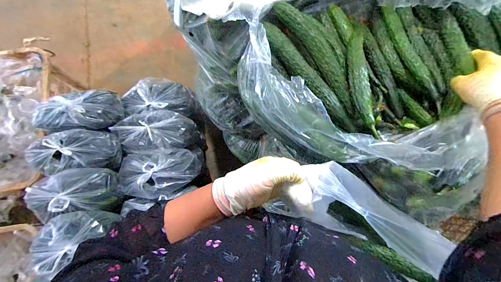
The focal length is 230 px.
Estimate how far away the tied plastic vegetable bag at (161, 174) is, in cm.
96.8
